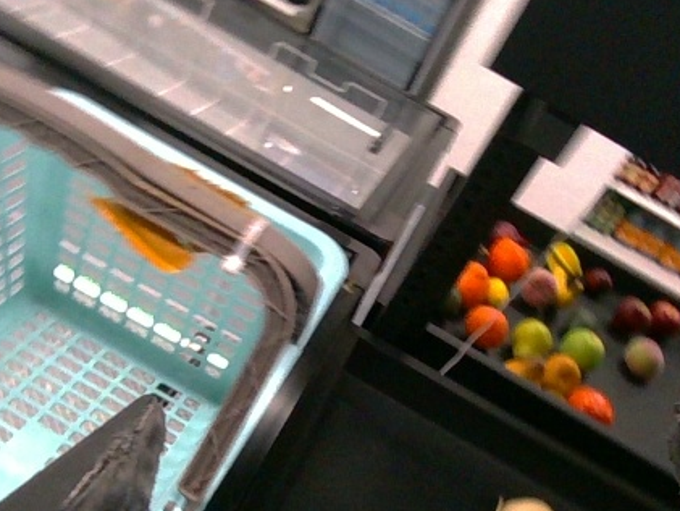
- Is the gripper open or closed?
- It's hard to tell, because the gripper isn't clearly visible in this photo.
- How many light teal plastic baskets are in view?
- There is one light teal plastic basket.
- What's farther from the viewpoint: pixel column 105, row 453 or pixel column 60, row 223?
- pixel column 60, row 223
- Relative to the camera, is pixel column 180, row 222 farther off than pixel column 78, row 232?
- no
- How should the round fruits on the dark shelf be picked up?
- Gently, without squeezing, to avoid bruising.
- How far does pixel column 488, row 156 lie from the point of view of this shot?
- ~693 millimeters
- Estimate how far from the lens the teal basket at column 39, row 327 is.
- ~578 millimeters
